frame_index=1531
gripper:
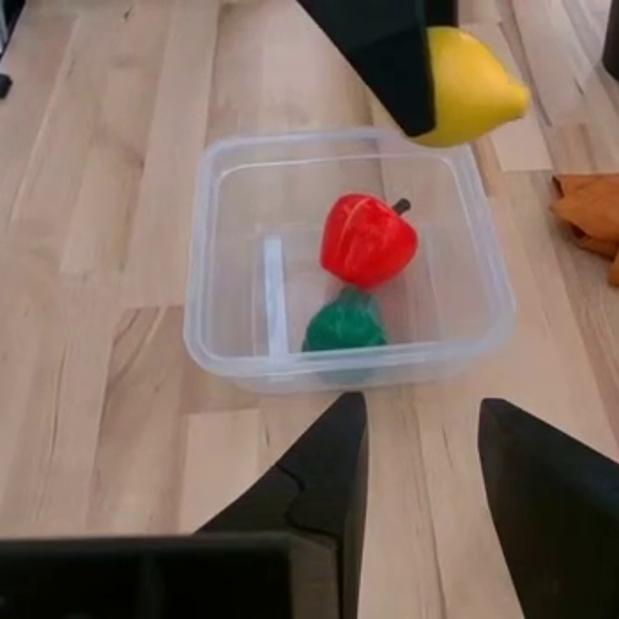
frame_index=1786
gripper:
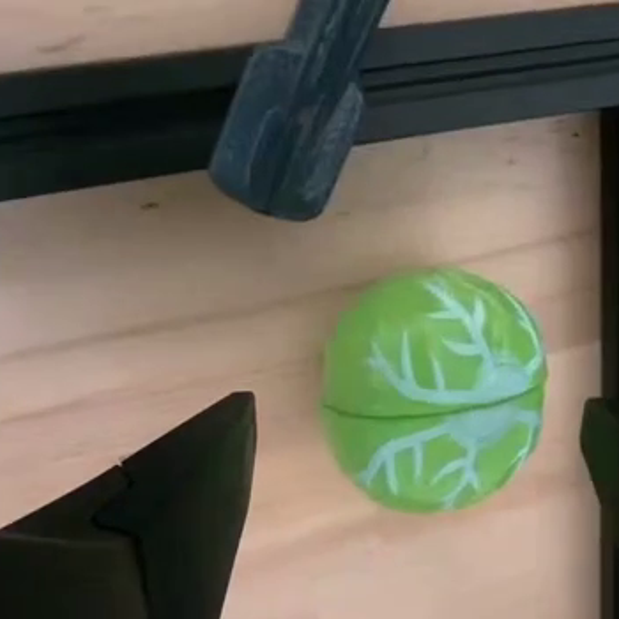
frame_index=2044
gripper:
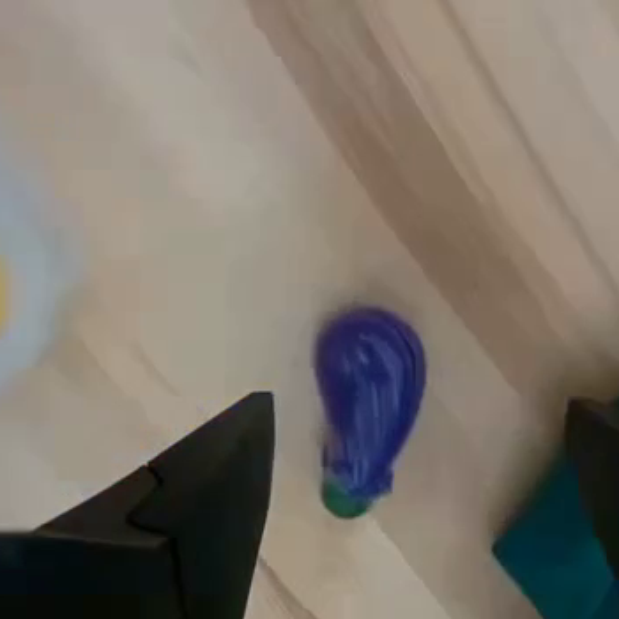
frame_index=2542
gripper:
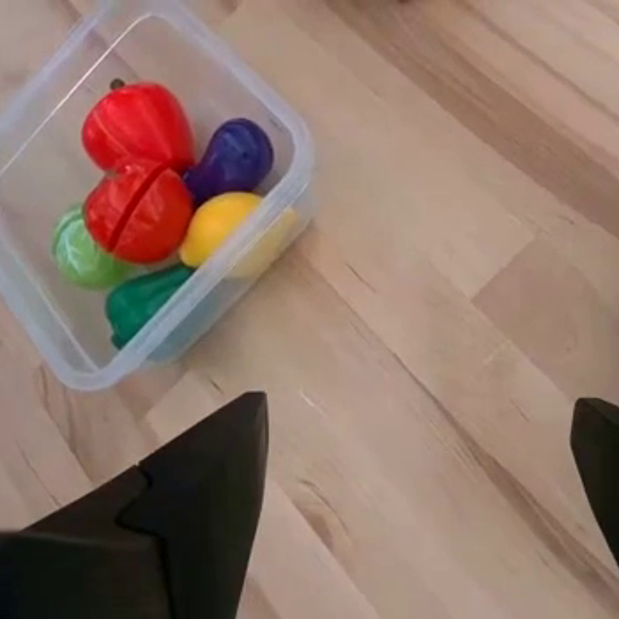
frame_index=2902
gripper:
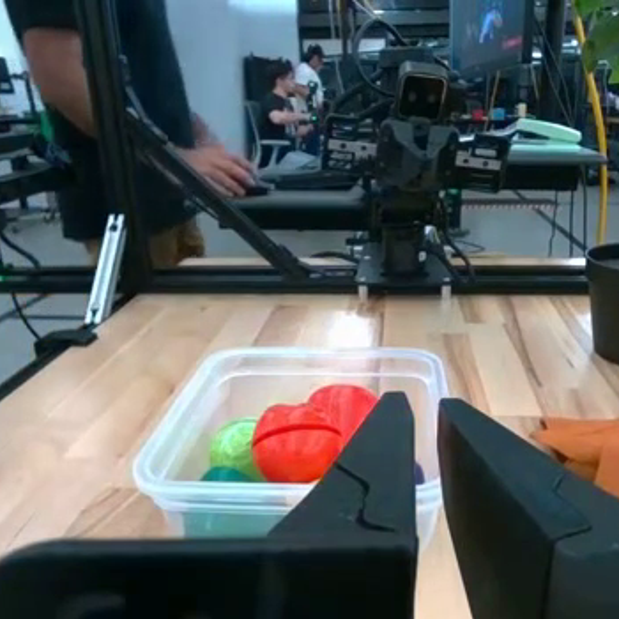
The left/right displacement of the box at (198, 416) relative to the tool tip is 12 centimeters left.
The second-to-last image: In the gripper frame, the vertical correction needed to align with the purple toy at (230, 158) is 3 centimeters up.
